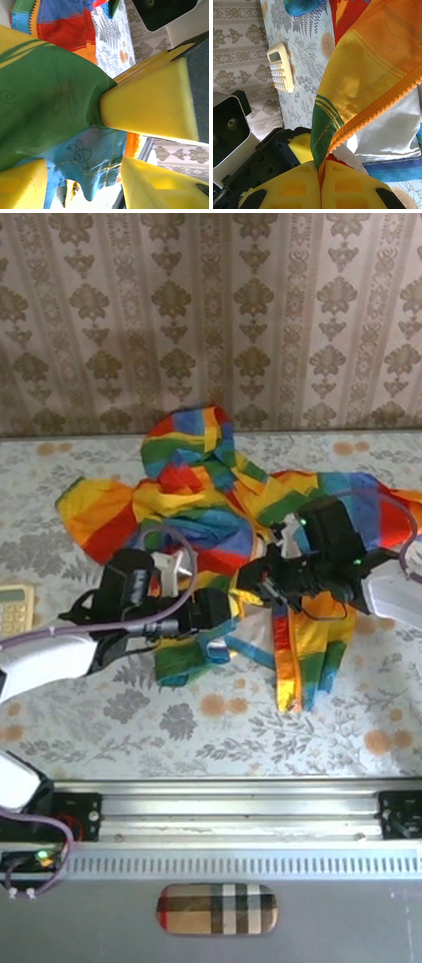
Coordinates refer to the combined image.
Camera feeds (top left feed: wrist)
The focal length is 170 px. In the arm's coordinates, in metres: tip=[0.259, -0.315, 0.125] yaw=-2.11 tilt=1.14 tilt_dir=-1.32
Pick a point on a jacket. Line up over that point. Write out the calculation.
Jacket: pixel (28, 112)
Where the gripper would land: (84, 166)
Error right in the image ≈ -0.033 m
Error up in the image ≈ 0.027 m
Image right, in the arm's axes = (cos(yaw), sin(yaw)) = (cos(-2.11), sin(-2.11)) = (-0.513, -0.858)
Image up, in the arm's axes = (-sin(yaw), cos(yaw)) = (0.858, -0.513)
Move = error right * image right + error up * image up = -0.033 * (-0.513, -0.858) + 0.027 * (0.858, -0.513) = (0.040, 0.014) m
New position = tip + move = (0.259, -0.315) + (0.040, 0.014) = (0.299, -0.301) m
Length of the move = sqrt(0.040^2 + 0.014^2) = 0.042 m
Lined up to begin with (within 0.02 m)? 0.042 >= 0.02, so no
